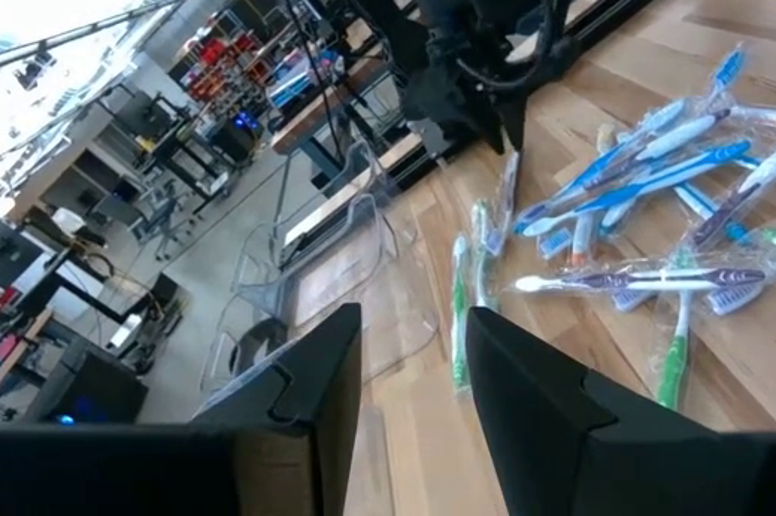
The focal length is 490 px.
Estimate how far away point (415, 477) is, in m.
0.391
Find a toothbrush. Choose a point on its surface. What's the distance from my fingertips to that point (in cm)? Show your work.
Where the fingertips would meet: at (419, 336), depth ~ 11.0 cm
Toothbrush: at (664, 279), depth ~ 32.5 cm
Ahead = object depth - fingertip depth = 32.5 - 11.0 = 21.5 cm
Right of the fingertips ~ 18.6 cm
Down from the fingertips ~ 0.0 cm
Total distance = sqrt(ahead**2 + right**2 + down**2) = sqrt(21.5**2 + 18.6**2 + 0.0**2) = 28.4 cm
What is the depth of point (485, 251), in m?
0.503
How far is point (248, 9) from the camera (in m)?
5.582
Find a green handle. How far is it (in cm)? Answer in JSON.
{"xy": [675, 364], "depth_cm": 30.8}
